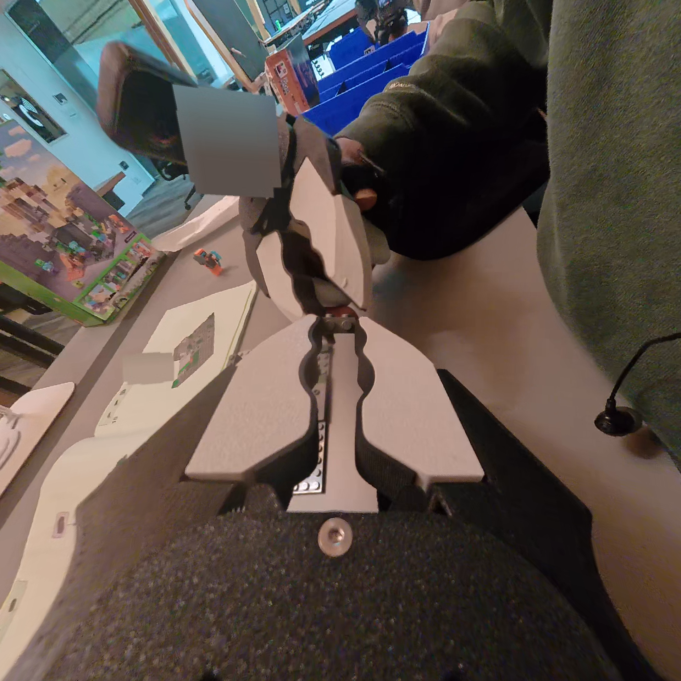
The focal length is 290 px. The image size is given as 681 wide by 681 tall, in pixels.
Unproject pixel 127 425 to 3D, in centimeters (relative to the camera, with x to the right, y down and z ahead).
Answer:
(-23.2, 9.2, 31.1)

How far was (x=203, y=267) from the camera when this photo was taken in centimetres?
49.8

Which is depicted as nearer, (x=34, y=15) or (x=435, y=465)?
(x=435, y=465)

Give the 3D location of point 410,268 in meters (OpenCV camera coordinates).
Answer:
(0.069, -0.071, 0.283)

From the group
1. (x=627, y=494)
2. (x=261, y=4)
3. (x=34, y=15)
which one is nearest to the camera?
(x=627, y=494)

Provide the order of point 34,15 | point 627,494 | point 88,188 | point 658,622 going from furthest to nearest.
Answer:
point 34,15 → point 88,188 → point 627,494 → point 658,622

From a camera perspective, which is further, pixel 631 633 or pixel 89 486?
pixel 89 486

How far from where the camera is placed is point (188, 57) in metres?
4.256

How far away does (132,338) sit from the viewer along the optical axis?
1.454ft

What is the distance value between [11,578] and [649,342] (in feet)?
1.632

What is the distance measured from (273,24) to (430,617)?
22.730 feet

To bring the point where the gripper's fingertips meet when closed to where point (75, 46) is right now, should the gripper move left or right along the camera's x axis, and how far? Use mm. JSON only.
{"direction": "left", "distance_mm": 3787}

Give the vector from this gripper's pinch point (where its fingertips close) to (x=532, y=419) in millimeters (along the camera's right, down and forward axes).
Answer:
(113, 55, 22)

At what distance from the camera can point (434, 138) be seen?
0.275m

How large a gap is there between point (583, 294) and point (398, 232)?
184 millimetres

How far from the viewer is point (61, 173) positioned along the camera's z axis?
0.476 meters

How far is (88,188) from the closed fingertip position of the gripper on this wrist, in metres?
0.627

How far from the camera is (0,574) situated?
263 mm

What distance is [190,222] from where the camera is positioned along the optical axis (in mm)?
543

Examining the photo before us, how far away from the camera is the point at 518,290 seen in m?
0.219

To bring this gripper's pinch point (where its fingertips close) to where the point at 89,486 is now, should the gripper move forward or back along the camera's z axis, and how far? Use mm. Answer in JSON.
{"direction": "forward", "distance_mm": 108}

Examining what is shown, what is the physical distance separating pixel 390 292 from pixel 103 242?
553 mm

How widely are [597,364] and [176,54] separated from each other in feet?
19.851

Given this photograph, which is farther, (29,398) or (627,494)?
(29,398)

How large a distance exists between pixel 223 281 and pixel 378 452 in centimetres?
42.4

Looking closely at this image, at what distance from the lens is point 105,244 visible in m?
0.521

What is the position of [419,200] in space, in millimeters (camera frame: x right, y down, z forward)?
(89, -158, 322)
